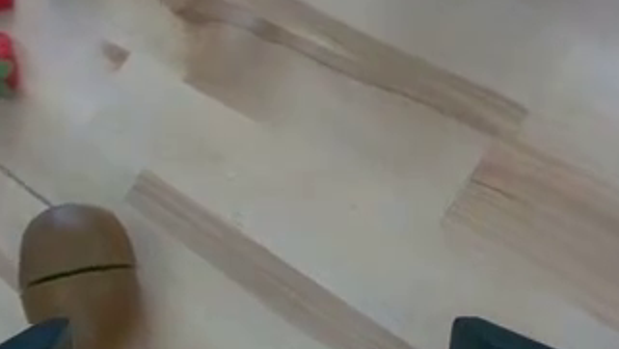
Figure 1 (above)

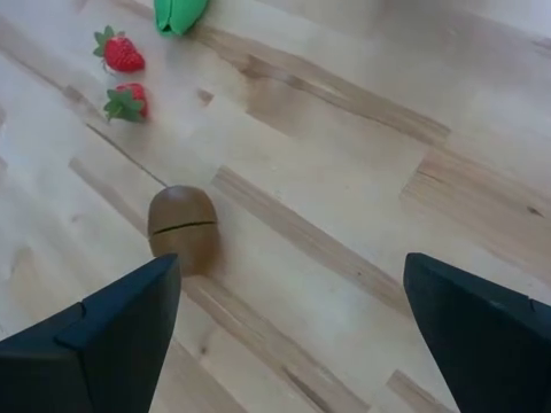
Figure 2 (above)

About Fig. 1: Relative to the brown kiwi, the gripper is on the right.
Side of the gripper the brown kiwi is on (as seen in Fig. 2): left
